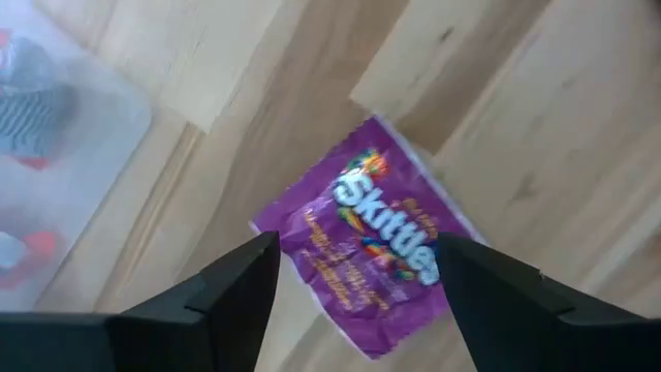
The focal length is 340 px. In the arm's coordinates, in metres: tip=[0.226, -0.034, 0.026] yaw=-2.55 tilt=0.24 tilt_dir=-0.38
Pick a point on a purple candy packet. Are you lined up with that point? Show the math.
Purple candy packet: pixel (362, 253)
Going straight down, the gripper lands at: (367, 224)
Error right in the picture ≈ -0.003 m
Error up in the picture ≈ -0.013 m
Picture right, in the arm's axes = (cos(yaw), sin(yaw)) = (cos(-2.55), sin(-2.55)) = (-0.830, -0.558)
Picture up, in the arm's axes = (-sin(yaw), cos(yaw)) = (0.558, -0.830)
Move = error right × picture right + error up × picture up = -0.003 × (-0.830, -0.558) + (-0.013) × (0.558, -0.830) = (-0.005, 0.012) m
New position = tip + move = (0.226, -0.034) + (-0.005, 0.012) = (0.221, -0.022) m
Length of the move = √((-0.005)² + 0.012²) = 0.013 m
Lined up (within 0.02 m)? 0.013 < 0.02, so yes
